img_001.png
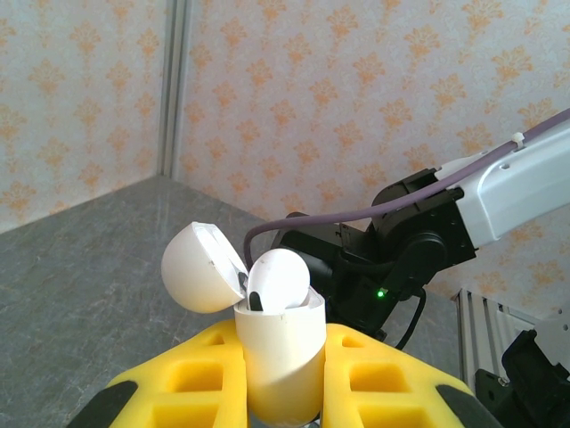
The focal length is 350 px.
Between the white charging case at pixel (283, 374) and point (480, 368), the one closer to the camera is the white charging case at pixel (283, 374).
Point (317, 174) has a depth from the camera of 738 mm.
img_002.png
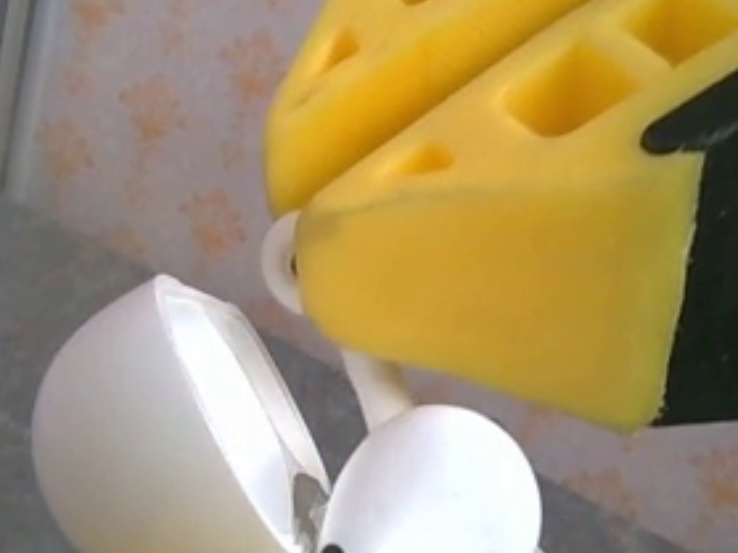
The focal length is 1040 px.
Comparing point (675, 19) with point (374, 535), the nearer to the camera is point (374, 535).
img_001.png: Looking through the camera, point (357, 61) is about 629 mm away.
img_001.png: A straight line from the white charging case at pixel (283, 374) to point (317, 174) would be 680 mm long.
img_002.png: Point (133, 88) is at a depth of 807 mm.
